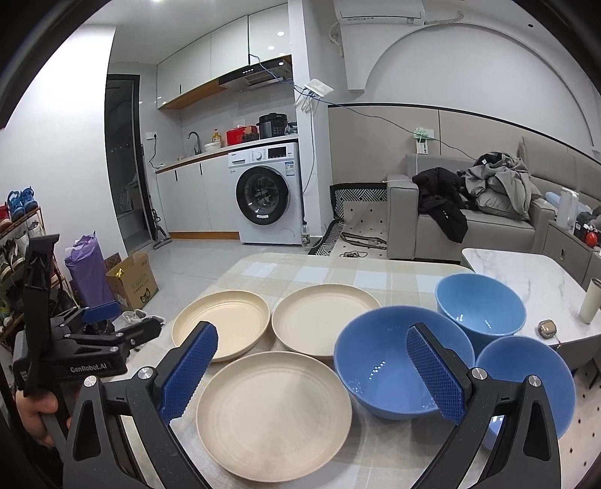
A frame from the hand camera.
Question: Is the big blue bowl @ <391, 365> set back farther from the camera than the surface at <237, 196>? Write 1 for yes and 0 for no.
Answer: 0

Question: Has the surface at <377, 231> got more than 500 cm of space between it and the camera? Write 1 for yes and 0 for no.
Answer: 0

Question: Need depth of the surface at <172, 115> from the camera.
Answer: The camera is 2.32 m from the surface at <172, 115>.

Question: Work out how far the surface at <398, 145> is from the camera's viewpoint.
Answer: Roughly 1.95 m from the viewpoint.

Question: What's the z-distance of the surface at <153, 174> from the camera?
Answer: It's roughly 2.31 m from the lens.

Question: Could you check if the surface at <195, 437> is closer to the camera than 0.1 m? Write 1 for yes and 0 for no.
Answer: 0

